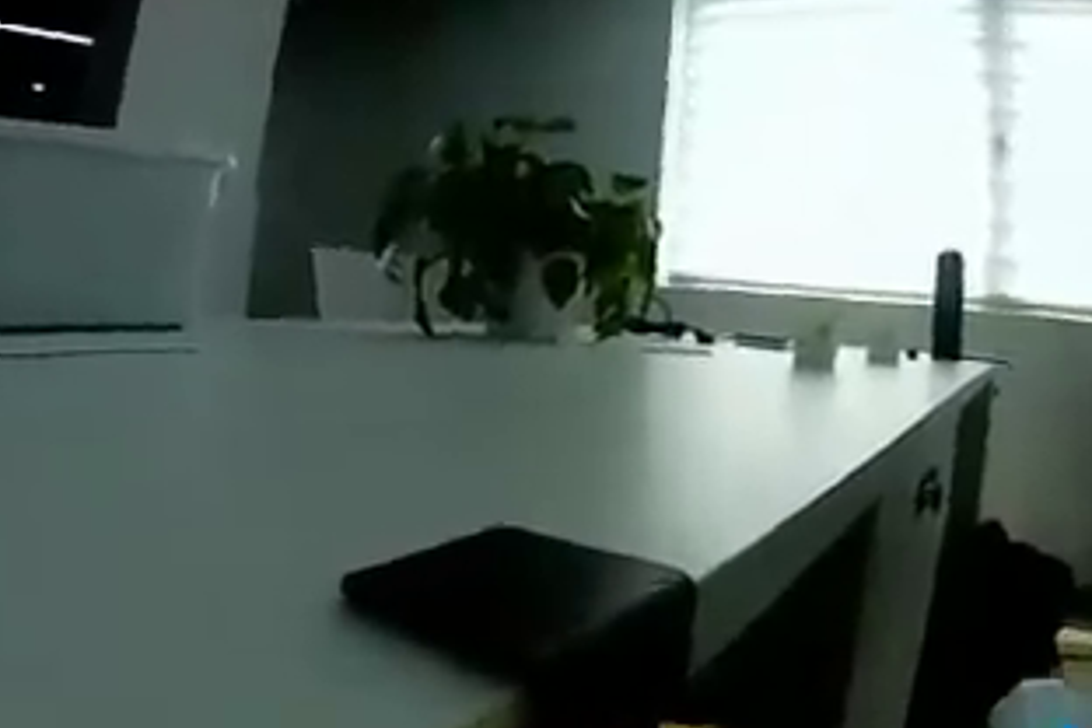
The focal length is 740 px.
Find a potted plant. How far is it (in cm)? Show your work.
Position in the image: (512, 236)
Endpoints: (376, 227), (656, 227)
Size in pixels = 656 - 376 = 280 px
Actual size ≈ 39.2 cm
Distance from the camera = focal length × actual size / size in pixels = 740 × 39.2 / 280 = 103.6 cm
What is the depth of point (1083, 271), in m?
1.96
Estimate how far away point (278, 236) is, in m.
3.79
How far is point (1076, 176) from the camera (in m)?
1.95
